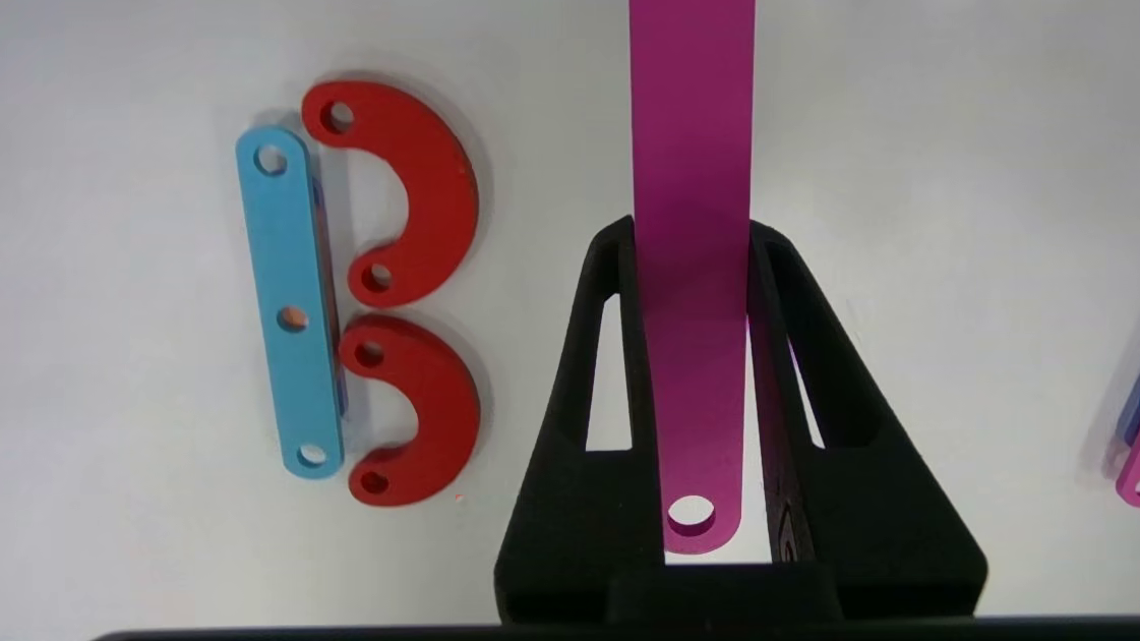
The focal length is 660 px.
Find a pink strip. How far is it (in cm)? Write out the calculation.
Pixel: (692, 112)
Opposite edges: (635, 231), (748, 231)
Apparent size = 748 - 635 = 113 px
Actual size ≈ 2.0 cm
Distance = focal length · actual size / apparent size = 660 · 2.0 / 113 = 11.7 cm
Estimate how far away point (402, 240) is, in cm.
20.4
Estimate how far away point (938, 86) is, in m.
0.203
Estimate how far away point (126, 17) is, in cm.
19.0
